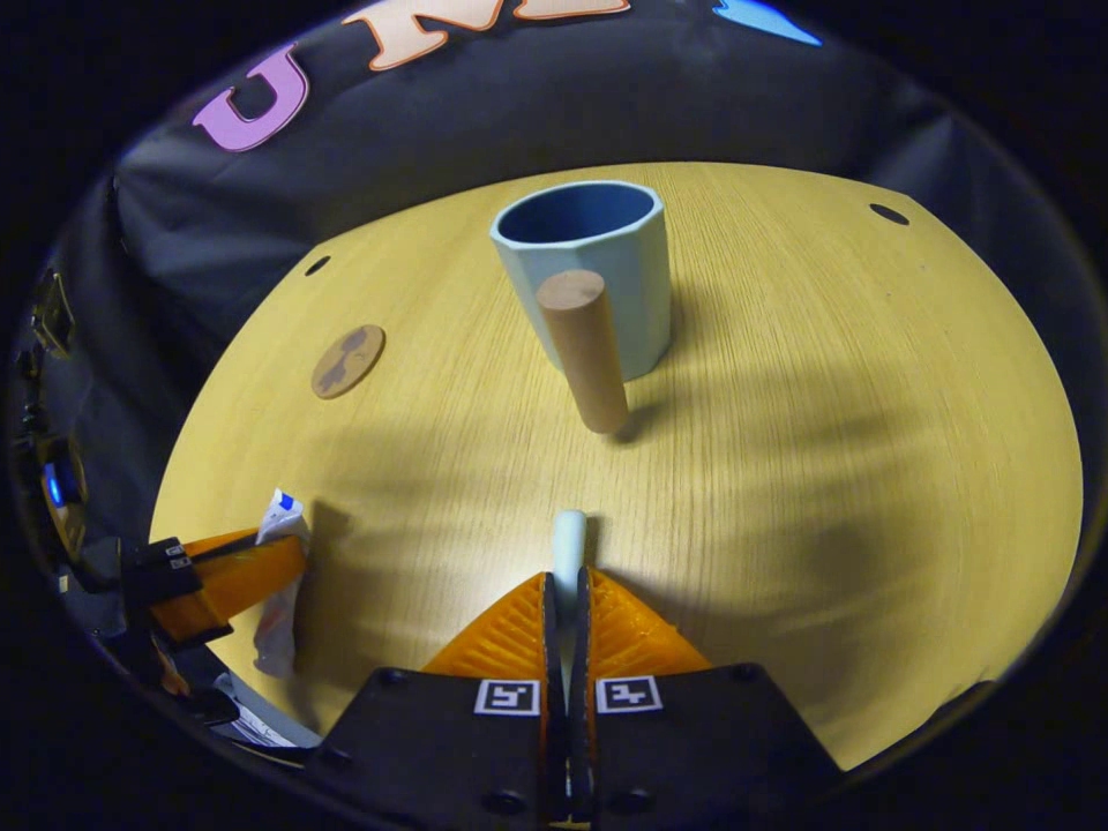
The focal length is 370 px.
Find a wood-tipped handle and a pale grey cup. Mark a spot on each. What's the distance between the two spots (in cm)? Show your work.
Wood-tipped handle: at (571, 292), depth ≈ 10.5 cm
Pale grey cup: at (588, 226), depth ≈ 18.0 cm
Gap in the image plane ≈ 8.1 cm
Depth gap = 18.0 − 10.5 = 7.5 cm
Distance = √(gap in the image plane² + depth gap²) = √(8.1² + 7.5²) = 11.0 cm
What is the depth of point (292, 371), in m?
0.32
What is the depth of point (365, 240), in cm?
47.3
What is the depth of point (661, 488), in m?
0.17
